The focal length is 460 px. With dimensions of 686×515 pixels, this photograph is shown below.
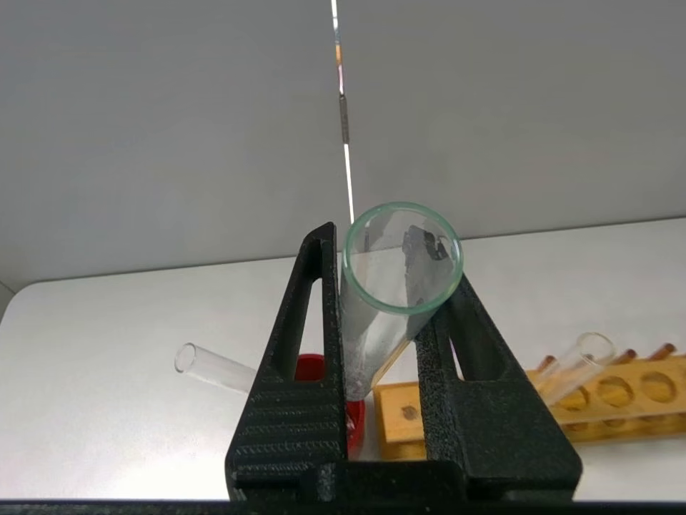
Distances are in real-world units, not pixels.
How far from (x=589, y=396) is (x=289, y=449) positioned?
0.314 meters

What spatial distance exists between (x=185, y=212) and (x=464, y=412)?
0.416 meters

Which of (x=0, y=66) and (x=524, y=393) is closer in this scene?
(x=524, y=393)

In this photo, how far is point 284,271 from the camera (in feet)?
1.672

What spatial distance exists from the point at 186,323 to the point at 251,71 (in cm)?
27.3

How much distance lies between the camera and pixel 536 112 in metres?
0.376

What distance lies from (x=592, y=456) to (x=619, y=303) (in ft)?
0.512

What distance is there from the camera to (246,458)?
7.0 cm

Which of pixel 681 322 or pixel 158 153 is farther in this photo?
pixel 681 322

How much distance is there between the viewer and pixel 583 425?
38.0cm

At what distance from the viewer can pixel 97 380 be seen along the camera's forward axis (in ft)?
1.476

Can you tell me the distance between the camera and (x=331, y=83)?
0.341m

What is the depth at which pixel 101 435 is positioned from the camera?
418mm

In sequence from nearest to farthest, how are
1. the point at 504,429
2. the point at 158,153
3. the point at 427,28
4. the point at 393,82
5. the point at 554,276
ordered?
the point at 504,429 → the point at 427,28 → the point at 393,82 → the point at 158,153 → the point at 554,276

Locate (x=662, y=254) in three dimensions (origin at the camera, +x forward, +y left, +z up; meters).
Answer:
(0.486, -0.334, 0.003)

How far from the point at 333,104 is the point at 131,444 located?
34.7 cm

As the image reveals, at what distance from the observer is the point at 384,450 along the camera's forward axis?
1.252 ft

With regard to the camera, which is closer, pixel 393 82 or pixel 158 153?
pixel 393 82

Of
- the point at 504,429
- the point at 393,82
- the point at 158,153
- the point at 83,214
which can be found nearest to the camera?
the point at 504,429

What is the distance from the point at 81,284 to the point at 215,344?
18.9cm

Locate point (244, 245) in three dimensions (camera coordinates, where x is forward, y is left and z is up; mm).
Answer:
(497, 107, 13)

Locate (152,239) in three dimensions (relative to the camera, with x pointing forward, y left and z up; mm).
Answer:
(479, 201, 19)

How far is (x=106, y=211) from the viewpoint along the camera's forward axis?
43.9 centimetres
